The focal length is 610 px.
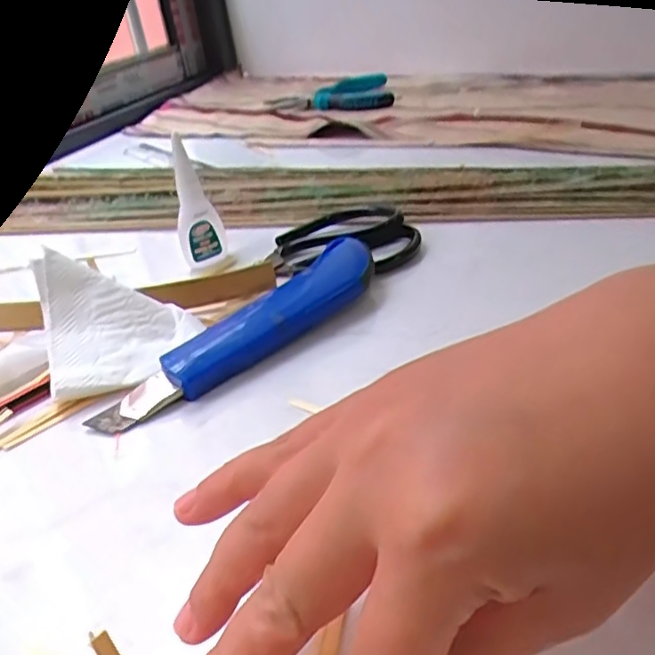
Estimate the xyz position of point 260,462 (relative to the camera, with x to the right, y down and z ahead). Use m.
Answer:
(-0.020, 0.041, 0.182)

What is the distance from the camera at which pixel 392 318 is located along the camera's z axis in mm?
337

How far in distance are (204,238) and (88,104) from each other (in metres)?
0.424

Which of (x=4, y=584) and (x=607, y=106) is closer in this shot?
(x=4, y=584)

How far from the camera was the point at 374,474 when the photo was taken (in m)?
0.138

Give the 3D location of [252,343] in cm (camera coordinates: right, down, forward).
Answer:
(-3.8, 0.8, 30.7)

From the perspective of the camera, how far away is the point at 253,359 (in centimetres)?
30.5

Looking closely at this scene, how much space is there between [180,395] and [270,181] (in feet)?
0.749

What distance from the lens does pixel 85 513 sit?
24.6 centimetres

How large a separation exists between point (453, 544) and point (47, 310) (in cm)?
26.7

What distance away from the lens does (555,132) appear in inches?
19.90

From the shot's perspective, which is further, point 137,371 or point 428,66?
point 428,66

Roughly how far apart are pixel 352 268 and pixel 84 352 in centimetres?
14.9

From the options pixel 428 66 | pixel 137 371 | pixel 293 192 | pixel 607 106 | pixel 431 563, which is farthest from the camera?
pixel 428 66

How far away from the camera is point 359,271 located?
0.336 m

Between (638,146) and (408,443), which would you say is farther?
(638,146)

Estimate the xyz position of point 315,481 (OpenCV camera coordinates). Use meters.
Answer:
(-0.003, 0.041, 0.160)

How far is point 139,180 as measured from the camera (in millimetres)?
502

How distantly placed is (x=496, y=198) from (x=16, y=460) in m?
0.331

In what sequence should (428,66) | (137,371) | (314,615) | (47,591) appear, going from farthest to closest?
(428,66) → (137,371) → (47,591) → (314,615)

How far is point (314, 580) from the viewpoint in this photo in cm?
14.7

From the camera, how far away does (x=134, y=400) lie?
0.293m

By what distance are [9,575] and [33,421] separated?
8.4cm
